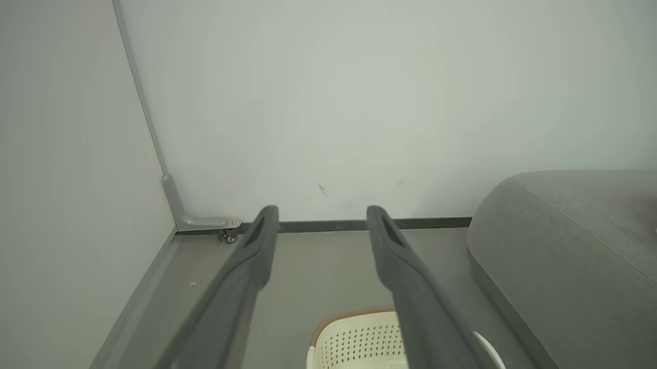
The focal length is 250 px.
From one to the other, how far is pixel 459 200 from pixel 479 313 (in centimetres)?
41.7

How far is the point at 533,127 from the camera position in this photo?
0.81 metres

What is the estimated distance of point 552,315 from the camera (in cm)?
45.3

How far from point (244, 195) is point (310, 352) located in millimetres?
590

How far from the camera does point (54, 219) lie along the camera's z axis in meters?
0.41

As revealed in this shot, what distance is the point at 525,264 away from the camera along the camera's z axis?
0.52m

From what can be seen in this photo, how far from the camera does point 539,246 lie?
1.623 feet

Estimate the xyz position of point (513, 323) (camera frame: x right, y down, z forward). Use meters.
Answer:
(0.445, 0.308, 0.583)

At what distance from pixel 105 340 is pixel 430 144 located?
3.280ft

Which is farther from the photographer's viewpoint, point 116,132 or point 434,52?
point 434,52

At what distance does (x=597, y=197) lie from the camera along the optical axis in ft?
1.56

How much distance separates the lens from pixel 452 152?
84.2 centimetres

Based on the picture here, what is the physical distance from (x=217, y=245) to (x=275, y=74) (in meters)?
0.60

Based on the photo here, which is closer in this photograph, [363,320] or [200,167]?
[363,320]

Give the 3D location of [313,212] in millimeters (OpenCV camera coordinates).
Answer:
(-57, 61, 928)

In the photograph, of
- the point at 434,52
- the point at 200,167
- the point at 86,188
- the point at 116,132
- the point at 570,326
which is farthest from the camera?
the point at 200,167

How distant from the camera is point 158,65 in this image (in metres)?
0.66

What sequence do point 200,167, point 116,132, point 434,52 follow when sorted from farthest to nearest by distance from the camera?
point 200,167
point 434,52
point 116,132

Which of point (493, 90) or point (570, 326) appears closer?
point (570, 326)

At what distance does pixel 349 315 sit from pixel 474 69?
0.74 meters

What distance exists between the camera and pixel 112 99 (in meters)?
0.57

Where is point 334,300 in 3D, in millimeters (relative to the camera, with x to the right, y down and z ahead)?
(16, 298, 708)

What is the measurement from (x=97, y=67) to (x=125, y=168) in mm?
233
